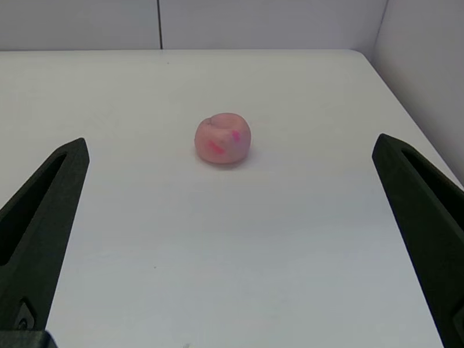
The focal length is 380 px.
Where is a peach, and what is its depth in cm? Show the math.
Position in the image: (222, 137)
Endpoints: (194, 139), (250, 139)
Size in the image = 250 − 194 = 56 px
Real size ≈ 6.1 cm
Depth = focal length × real size / size in the image = 380 × 6.1 / 56 = 41.4 cm
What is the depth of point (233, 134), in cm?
39.3
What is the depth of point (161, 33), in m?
0.659
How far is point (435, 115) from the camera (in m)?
0.480
